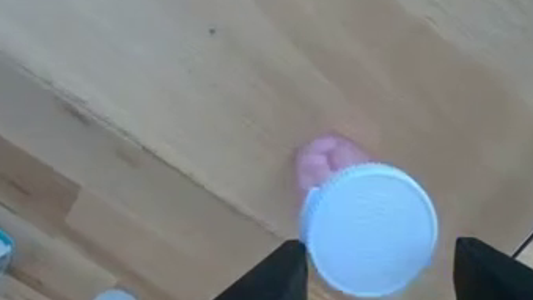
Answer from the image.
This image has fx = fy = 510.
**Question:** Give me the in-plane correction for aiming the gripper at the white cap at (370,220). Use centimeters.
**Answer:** left: 0.5 cm; up: 1.2 cm

